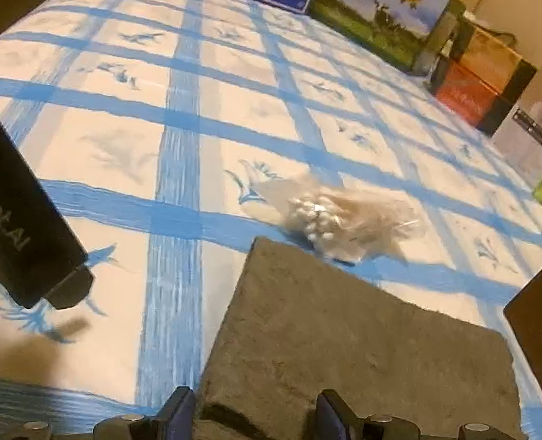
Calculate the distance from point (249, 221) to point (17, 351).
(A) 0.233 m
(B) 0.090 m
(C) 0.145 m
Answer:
C
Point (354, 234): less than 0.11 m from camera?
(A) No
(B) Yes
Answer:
A
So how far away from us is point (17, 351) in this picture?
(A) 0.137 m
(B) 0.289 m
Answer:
A
